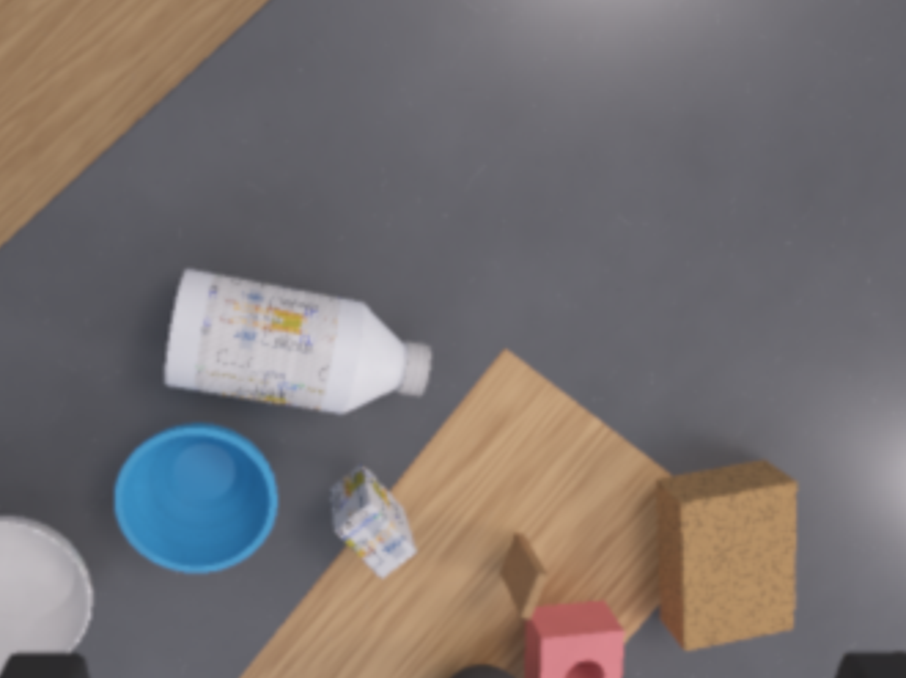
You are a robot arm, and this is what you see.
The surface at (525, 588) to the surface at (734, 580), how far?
14.6 cm

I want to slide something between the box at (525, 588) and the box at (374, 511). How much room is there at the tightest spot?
8.0 cm

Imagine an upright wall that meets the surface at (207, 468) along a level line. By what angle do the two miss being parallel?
90°

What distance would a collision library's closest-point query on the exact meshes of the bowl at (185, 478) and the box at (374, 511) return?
3.4 cm

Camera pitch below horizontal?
72°

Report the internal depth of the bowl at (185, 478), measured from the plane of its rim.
4.4 cm

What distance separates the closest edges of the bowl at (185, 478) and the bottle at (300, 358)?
1.9 cm

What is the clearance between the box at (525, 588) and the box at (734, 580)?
9.4 cm

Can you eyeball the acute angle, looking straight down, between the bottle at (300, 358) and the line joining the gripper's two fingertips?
12°

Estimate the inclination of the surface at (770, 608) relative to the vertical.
90°

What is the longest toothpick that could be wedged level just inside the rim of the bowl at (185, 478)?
8.2 cm

